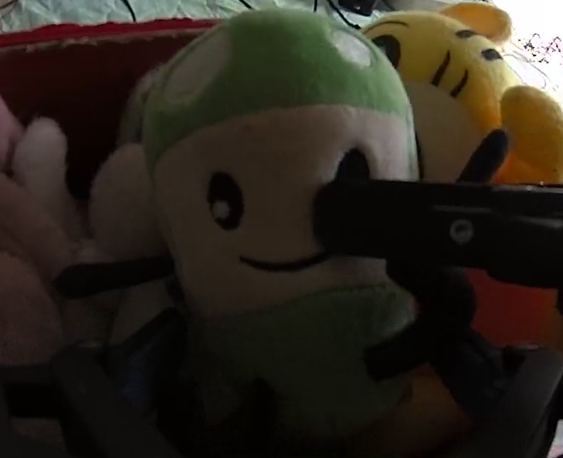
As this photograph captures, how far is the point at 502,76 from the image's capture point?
18.2 centimetres

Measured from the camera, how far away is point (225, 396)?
140 millimetres

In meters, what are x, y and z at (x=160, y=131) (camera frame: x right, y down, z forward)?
(-0.031, -0.025, 0.133)

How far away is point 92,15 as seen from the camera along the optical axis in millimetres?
410

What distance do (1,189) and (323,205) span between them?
103 mm

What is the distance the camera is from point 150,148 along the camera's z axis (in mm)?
136

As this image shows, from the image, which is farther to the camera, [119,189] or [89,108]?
[89,108]

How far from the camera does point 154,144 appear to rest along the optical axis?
0.444 feet

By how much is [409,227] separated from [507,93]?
0.096 m

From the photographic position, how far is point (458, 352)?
0.115 metres

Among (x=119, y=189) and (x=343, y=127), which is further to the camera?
(x=119, y=189)

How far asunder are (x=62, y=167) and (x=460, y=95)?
148 millimetres

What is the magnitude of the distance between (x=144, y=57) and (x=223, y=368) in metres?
0.132

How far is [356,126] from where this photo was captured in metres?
0.125

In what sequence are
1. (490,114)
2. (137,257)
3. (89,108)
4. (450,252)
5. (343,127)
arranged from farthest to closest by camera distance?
(89,108)
(490,114)
(137,257)
(343,127)
(450,252)

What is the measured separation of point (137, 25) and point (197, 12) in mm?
282

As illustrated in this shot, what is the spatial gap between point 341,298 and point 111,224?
85 mm

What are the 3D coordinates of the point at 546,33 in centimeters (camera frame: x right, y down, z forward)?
(61.7, -45.0, 106.5)

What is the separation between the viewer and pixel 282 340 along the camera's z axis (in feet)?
0.434

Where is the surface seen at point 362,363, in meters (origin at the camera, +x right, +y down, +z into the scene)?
(0.021, 0.035, 0.133)

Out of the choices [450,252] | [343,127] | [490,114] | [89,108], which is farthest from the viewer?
[89,108]

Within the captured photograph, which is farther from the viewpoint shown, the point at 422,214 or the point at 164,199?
the point at 164,199

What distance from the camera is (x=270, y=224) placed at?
0.414 feet
